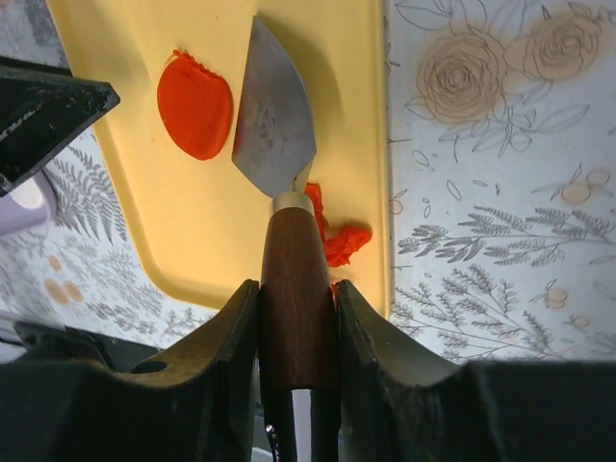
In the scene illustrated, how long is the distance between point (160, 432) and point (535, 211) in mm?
213

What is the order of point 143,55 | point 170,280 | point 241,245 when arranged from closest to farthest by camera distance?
1. point 143,55
2. point 241,245
3. point 170,280

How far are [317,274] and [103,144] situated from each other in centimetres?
24.9

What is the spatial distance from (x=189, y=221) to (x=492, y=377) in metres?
0.311

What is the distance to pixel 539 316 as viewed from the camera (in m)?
0.237

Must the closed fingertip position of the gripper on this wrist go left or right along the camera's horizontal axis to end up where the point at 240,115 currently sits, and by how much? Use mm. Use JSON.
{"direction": "left", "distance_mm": 37}

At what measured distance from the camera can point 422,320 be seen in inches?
10.79

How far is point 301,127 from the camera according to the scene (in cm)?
21.0

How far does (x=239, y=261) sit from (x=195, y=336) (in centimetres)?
23.1

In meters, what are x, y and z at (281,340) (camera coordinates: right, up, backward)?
(-0.007, -0.030, -0.113)

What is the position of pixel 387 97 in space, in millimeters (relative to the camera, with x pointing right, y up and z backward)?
(41, 68, -215)

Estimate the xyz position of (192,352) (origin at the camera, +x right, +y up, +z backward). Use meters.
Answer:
(-0.023, -0.024, -0.081)

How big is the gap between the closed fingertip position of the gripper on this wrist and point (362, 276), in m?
0.132

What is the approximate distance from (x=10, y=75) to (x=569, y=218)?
292mm

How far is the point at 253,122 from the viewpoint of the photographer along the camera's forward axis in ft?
0.754

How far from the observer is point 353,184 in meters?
0.245

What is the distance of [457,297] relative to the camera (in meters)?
0.254

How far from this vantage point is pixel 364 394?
7.0 centimetres

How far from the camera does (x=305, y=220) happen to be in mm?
150

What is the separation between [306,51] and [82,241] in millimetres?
316

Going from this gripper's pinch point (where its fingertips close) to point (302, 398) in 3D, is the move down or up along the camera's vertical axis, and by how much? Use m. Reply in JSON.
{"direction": "down", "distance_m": 0.022}

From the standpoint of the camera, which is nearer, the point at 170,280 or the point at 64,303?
the point at 170,280

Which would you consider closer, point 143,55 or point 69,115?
point 69,115

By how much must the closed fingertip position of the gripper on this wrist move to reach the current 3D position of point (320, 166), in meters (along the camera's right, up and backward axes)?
(0.010, 0.058, -0.100)

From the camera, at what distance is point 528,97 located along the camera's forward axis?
18.9cm

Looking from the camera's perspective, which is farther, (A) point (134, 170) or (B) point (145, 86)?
(A) point (134, 170)

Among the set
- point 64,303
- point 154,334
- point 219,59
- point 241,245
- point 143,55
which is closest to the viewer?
point 219,59
